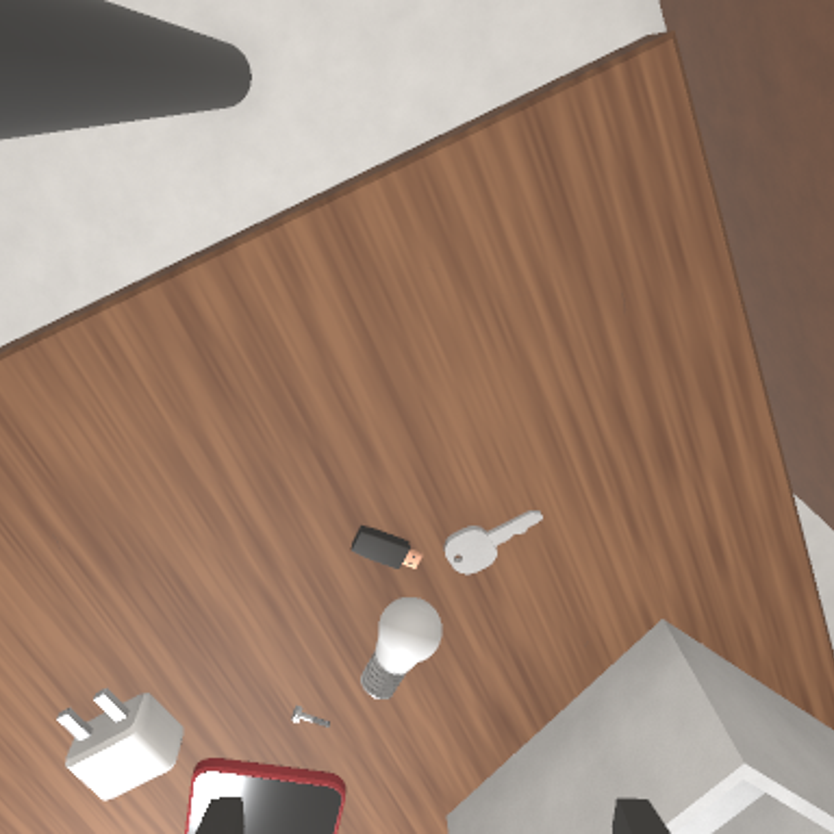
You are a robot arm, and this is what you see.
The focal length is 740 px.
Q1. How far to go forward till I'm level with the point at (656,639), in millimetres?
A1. 176 millimetres

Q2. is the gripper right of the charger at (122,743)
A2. Yep

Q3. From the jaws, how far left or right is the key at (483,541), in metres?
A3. 0.038 metres right

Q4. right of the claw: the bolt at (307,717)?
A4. Nope

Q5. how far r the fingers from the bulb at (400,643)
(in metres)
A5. 0.179 metres

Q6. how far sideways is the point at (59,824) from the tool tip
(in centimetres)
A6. 17.3 centimetres left

